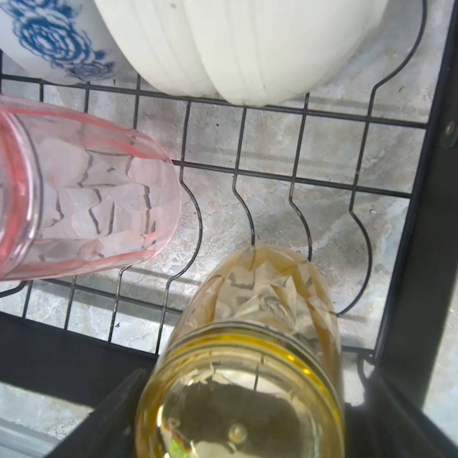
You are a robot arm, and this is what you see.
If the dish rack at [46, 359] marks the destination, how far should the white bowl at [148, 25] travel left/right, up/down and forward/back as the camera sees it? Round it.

Left 4 inches; down 6 inches; forward 3 inches

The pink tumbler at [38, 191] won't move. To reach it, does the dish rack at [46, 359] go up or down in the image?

Up

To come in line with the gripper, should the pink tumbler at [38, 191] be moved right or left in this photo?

Right

